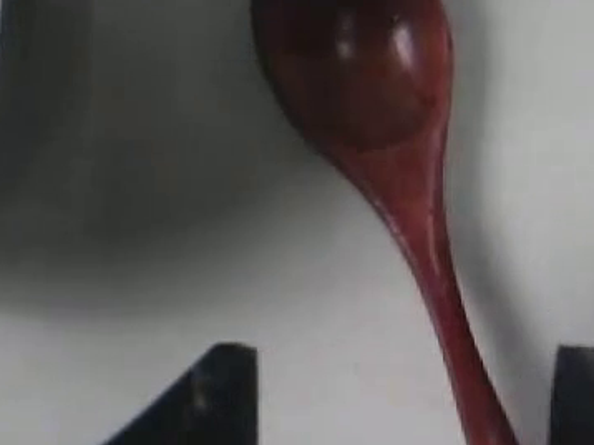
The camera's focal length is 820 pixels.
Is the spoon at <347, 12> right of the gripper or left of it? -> Left, as far as I can tell.
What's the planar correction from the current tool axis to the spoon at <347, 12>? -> Move the gripper 1.2 centimeters to the left and 4.6 centimeters up.
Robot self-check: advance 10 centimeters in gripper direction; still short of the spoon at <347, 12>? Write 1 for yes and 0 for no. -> 0
